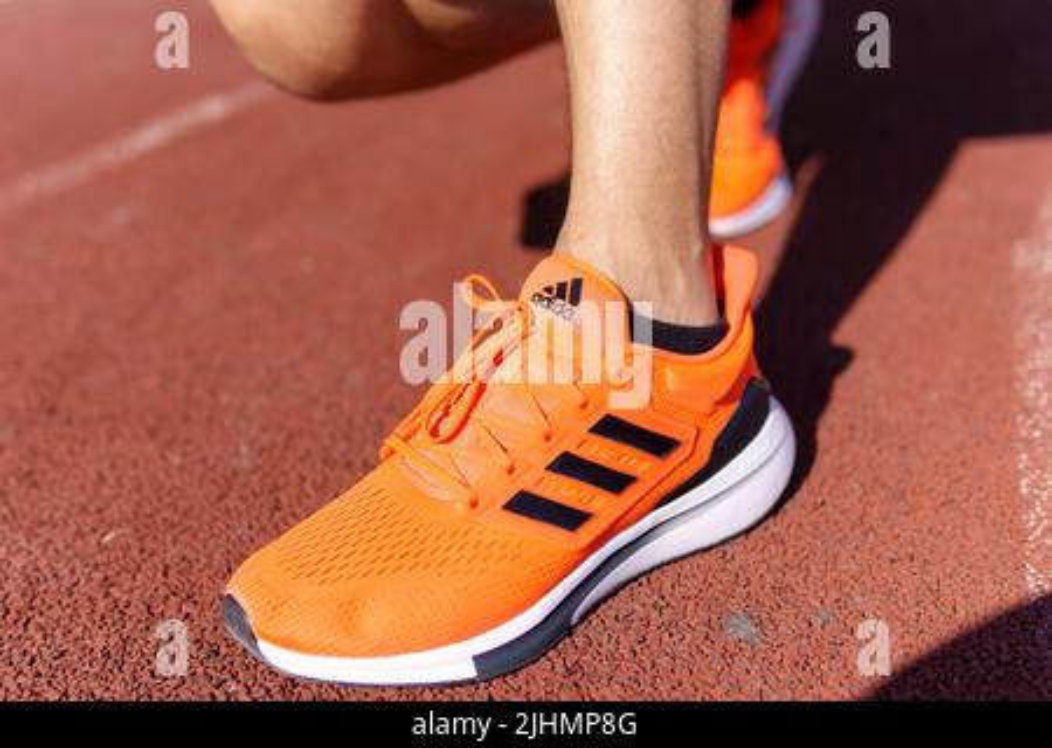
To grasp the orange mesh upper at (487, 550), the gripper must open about 0.097 m.
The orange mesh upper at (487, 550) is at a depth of 0.778 m.
